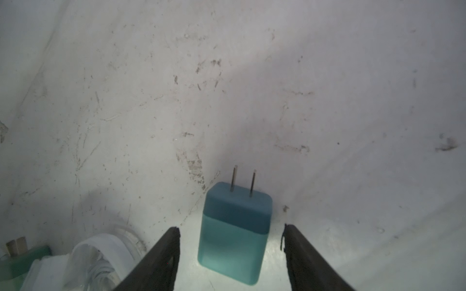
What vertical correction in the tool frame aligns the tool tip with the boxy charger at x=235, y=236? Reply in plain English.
The boxy charger at x=235, y=236 is 2 mm down.
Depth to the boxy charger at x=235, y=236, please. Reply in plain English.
It's about 96 mm away.
